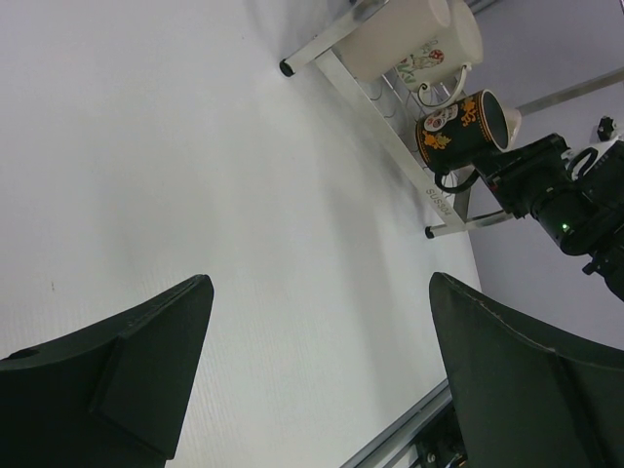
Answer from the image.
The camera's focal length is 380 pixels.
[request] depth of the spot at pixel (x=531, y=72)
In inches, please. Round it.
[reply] 30 in.
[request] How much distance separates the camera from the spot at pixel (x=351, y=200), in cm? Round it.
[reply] 56 cm.
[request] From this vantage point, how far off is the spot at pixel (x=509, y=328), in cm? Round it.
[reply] 9 cm.
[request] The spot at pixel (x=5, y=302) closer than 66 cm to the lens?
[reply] Yes.
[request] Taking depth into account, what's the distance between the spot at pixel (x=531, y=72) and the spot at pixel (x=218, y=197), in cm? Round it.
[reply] 71 cm.
